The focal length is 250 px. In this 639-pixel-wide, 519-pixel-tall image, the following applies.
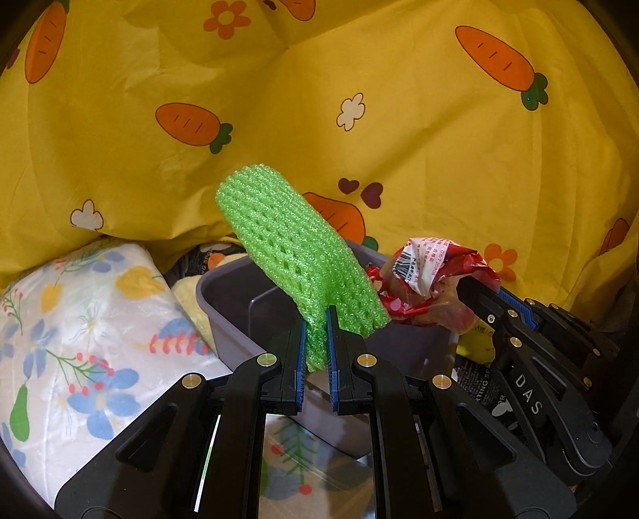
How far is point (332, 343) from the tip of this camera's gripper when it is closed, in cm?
4.3

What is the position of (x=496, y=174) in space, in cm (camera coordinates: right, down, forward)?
(26.7, -11.9, 27.2)

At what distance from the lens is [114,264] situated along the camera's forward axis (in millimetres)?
283

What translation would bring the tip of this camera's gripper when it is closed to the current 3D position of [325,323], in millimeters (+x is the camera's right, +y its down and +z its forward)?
(4, -3, -23)

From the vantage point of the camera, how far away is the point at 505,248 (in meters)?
0.301

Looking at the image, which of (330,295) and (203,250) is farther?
(203,250)

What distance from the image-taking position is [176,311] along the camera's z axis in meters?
0.263

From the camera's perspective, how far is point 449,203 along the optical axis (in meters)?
0.340

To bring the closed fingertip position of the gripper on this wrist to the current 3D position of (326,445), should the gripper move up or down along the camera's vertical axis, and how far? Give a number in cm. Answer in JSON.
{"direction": "down", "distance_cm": 13.4}

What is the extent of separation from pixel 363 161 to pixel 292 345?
35.2 centimetres

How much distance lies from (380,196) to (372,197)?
17 mm

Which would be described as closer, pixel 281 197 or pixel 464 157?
pixel 281 197

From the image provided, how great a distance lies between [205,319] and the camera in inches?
13.19

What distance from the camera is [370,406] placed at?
63mm

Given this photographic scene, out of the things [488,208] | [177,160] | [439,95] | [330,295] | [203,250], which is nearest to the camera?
[330,295]

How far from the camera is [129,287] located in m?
0.262

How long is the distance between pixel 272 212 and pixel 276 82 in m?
0.432

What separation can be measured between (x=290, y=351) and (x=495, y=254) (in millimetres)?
378

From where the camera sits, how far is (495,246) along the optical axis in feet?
1.023

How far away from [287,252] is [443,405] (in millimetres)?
93

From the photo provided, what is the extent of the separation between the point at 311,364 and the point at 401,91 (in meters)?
0.383

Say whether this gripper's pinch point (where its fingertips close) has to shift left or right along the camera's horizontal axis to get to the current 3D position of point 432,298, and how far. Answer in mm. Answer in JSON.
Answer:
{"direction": "right", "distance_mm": 75}

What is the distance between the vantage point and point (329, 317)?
10.5 centimetres

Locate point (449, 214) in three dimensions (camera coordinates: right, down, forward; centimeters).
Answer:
(21.4, -6.4, 34.7)

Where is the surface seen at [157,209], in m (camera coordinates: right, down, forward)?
(-0.300, -0.085, 0.384)

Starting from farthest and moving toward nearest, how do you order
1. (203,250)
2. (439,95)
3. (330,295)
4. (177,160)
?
(203,250) > (177,160) > (439,95) > (330,295)
